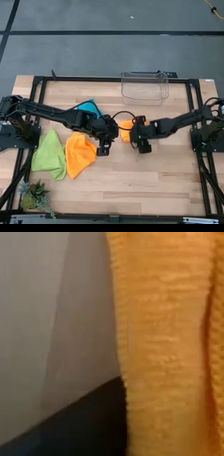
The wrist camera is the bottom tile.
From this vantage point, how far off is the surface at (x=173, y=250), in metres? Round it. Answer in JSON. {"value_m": 0.09}
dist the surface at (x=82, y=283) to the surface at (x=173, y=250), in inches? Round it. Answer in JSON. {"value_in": 1}
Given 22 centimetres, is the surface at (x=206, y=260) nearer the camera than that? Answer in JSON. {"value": true}
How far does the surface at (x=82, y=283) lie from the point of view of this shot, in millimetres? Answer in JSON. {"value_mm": 98}
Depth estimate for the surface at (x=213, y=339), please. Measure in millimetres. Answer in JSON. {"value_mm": 93}
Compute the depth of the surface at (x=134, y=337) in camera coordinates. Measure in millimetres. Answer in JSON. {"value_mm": 92}
